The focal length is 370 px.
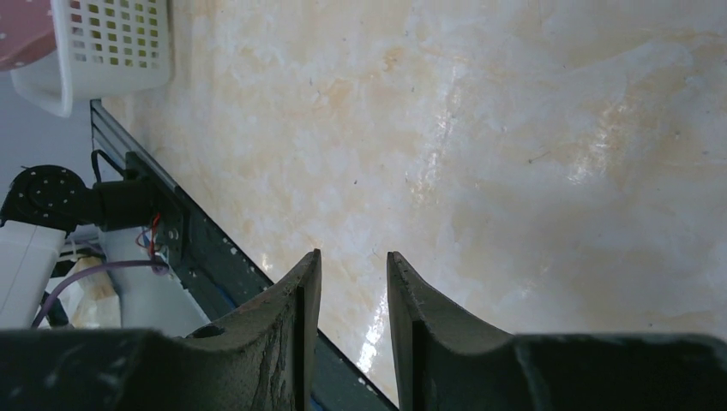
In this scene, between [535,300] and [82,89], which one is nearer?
[535,300]

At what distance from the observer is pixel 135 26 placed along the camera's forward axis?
1.146 ft

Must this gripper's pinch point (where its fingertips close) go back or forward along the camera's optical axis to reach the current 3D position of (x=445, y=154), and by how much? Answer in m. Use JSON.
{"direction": "forward", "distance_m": 0.047}

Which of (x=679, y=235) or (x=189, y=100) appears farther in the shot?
(x=189, y=100)

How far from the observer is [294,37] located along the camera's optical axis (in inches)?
10.38

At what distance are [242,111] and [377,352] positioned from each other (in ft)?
0.75

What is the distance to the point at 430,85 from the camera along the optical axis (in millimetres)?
196

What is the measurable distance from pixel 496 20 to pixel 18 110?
0.75 m

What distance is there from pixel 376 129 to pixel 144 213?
1.226 ft

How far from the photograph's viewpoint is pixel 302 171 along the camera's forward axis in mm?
280

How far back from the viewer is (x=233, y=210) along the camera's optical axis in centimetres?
36.3

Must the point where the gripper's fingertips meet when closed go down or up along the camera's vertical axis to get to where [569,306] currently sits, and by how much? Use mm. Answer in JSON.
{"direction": "down", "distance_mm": 24}

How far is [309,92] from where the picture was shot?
26.1cm

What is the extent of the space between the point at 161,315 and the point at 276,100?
0.43 metres

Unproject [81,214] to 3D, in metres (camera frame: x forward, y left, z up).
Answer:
(0.407, 0.314, -0.007)

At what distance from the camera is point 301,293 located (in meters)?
0.10

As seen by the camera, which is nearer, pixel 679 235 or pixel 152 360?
pixel 152 360

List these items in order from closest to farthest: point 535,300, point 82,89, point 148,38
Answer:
point 535,300
point 82,89
point 148,38

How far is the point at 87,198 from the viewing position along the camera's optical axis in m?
0.41

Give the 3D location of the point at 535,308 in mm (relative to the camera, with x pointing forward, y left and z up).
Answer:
(176, -82, -48)

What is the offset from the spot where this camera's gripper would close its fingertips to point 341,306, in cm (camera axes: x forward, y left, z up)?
(12.4, 1.2, -5.3)

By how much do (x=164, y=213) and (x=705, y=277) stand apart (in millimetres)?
501

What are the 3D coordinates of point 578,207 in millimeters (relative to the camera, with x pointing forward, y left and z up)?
(157, -91, 0)

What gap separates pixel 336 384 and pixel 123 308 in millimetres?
613

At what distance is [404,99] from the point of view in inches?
8.22

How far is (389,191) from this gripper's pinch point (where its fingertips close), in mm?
85

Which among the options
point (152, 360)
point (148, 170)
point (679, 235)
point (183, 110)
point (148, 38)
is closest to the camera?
point (152, 360)
